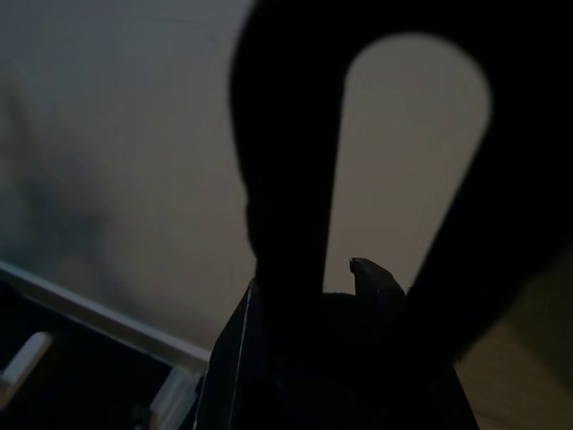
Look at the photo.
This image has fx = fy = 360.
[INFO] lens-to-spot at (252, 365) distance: 7 cm
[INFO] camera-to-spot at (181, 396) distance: 63 cm
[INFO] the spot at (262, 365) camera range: 7 cm
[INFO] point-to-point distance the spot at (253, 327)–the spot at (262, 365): 1 cm
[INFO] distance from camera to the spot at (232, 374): 7 cm
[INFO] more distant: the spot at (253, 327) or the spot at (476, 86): the spot at (476, 86)
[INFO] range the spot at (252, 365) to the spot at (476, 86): 21 cm
